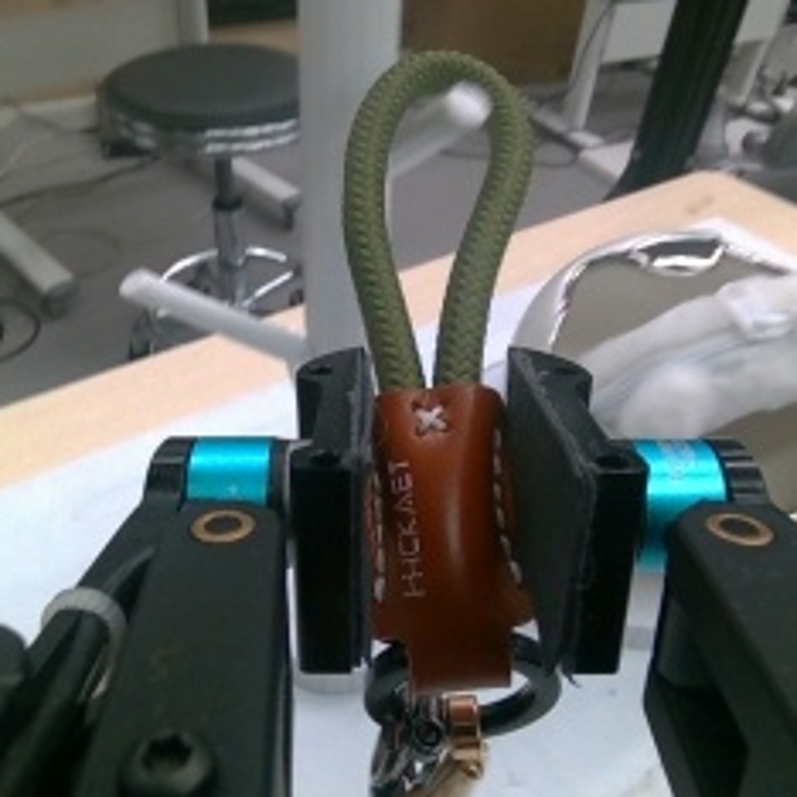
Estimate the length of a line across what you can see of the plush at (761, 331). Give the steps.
Real size ≈ 3.9 cm
Edge pixels: (747, 281), (782, 406)
Size in pixels = sqrt((782 - 747)^2 + (406 - 281)^2) = 130 px
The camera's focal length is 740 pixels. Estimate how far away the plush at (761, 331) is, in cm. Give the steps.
Depth = focal length * real size / size in pixels = 740 * 3.9 / 130 = 22.2 cm
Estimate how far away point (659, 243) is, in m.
0.285
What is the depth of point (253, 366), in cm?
40.1
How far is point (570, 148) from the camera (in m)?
2.266
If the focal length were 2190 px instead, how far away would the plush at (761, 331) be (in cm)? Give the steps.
Depth = focal length * real size / size in pixels = 2190 * 3.9 / 130 = 65.7 cm
